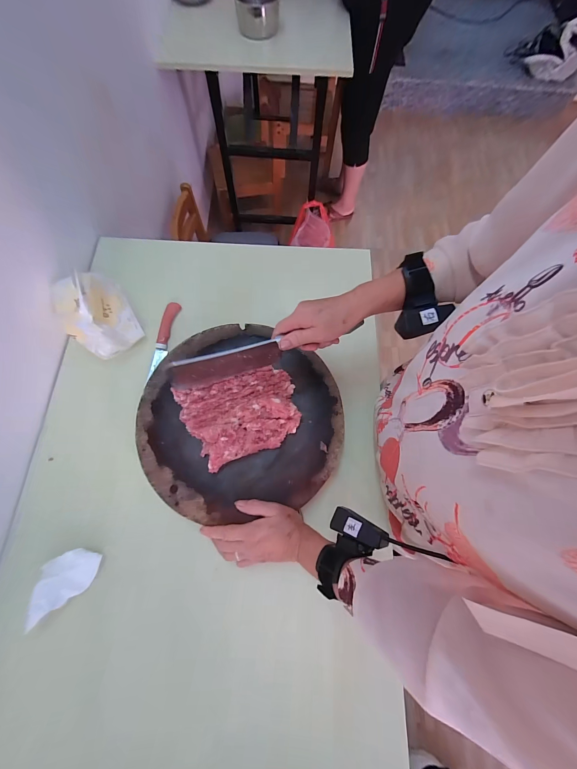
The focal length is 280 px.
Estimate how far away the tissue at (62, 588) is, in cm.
40.8
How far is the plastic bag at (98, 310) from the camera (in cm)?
51.3
